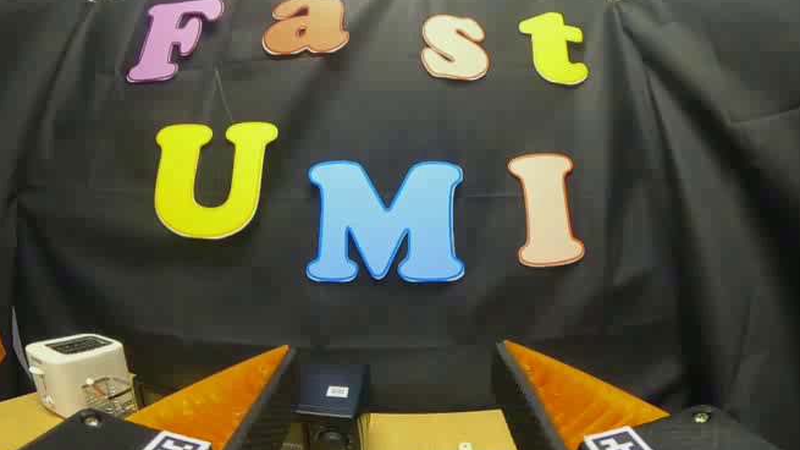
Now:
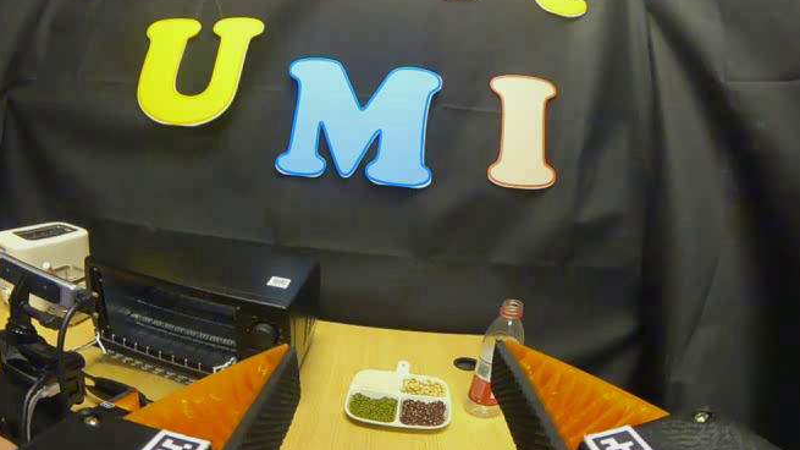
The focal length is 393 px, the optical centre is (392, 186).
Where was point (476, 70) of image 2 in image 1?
[492, 154]
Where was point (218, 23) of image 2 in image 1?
[229, 129]
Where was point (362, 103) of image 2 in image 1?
[386, 204]
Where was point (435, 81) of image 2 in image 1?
[455, 173]
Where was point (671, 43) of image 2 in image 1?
[672, 92]
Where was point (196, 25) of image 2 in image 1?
[207, 131]
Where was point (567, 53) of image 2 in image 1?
[576, 121]
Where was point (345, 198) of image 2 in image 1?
[380, 297]
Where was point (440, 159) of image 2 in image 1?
[470, 249]
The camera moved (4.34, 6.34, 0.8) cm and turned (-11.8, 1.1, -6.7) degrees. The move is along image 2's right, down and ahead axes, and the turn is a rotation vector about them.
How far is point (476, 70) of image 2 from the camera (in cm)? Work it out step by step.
In image 1: (492, 154)
Lens distortion: too large to triangulate
Estimated depth ≈ 84.8 cm
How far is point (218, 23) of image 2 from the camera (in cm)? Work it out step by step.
In image 1: (229, 129)
Lens distortion: too large to triangulate
Estimated depth ≈ 80.9 cm
